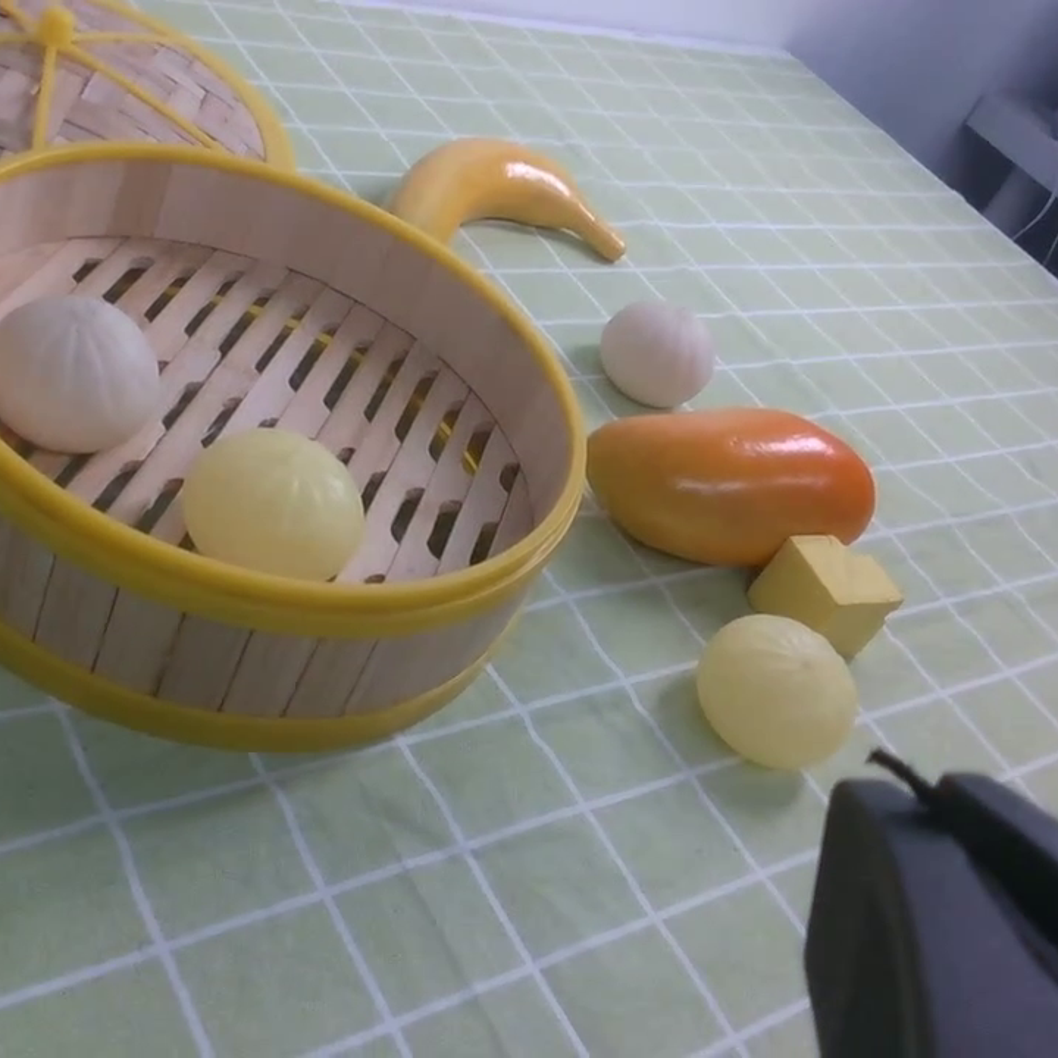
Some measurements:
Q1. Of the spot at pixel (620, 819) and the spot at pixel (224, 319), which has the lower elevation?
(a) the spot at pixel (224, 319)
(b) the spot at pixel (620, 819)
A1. (b)

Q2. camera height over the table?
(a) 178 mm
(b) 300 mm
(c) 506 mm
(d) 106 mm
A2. (b)

